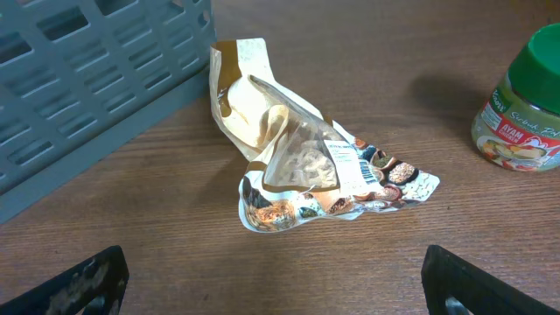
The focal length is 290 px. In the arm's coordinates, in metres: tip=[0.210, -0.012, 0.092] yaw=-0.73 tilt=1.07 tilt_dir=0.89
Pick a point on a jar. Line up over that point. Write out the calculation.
Jar: pixel (516, 125)
Where the gripper would land: (293, 309)
Gap right in the picture ~ 0.157 m
Gap up in the picture ~ 0.105 m
Picture right, in the arm's axes = (cos(yaw), sin(yaw)) = (cos(-0.73), sin(-0.73)) = (0.745, -0.667)
Picture up, in the arm's axes = (-sin(yaw), cos(yaw)) = (0.667, 0.745)
Move = gap right * picture right + gap up * picture up = 0.157 * (0.745, -0.667) + 0.105 * (0.667, 0.745) = (0.187, -0.026) m
Goal = tip + move = (0.210, -0.012) + (0.187, -0.026) = (0.397, -0.038) m
Length of the move = sqrt(0.187**2 + (-0.026)**2) = 0.189 m
Lined up already (within 0.02 m)? 0.189 >= 0.02, so no
